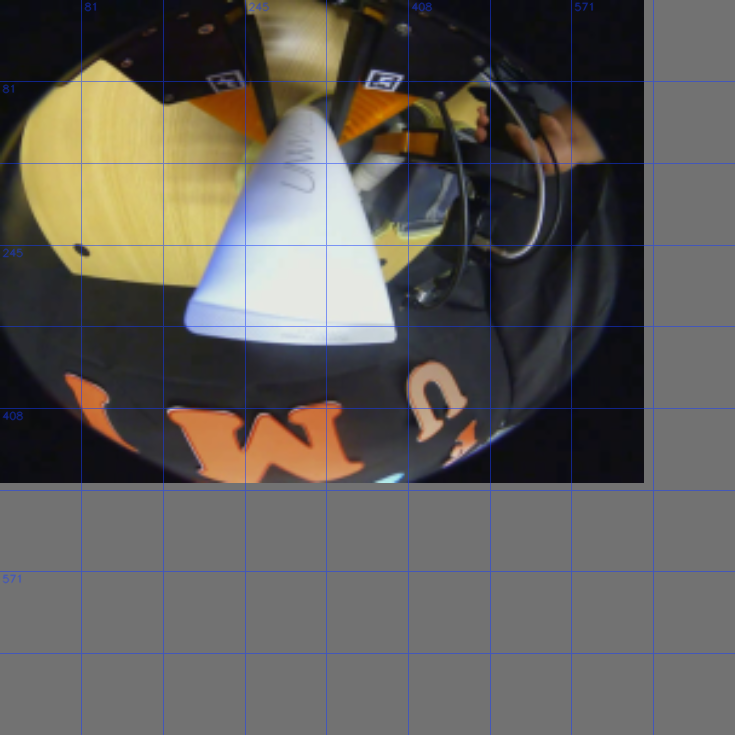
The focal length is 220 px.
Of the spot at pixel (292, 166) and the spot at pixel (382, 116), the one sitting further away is the spot at pixel (382, 116).
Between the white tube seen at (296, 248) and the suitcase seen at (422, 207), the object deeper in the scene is the suitcase.
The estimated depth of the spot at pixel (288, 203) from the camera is 6.3cm.
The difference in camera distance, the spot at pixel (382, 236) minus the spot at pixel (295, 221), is 47.7cm.
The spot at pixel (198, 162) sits 26.6cm from the camera.
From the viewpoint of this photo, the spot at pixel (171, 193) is 29.0cm away.
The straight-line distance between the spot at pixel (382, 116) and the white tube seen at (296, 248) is 10.3cm.
